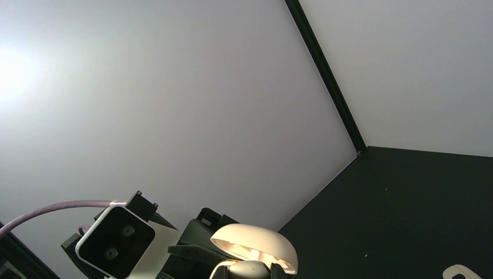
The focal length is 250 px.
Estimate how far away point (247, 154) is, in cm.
79.9
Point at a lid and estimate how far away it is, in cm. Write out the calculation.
Location: (250, 242)
Opposite edges: (215, 232), (296, 257)
Apparent size = √((296 - 215)² + (257 - 232)²) = 85 px
Actual size ≈ 4.5 cm
Distance = focal length · actual size / apparent size = 250 · 4.5 / 85 = 13.2 cm
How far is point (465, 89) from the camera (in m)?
0.58
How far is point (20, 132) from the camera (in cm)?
57.5
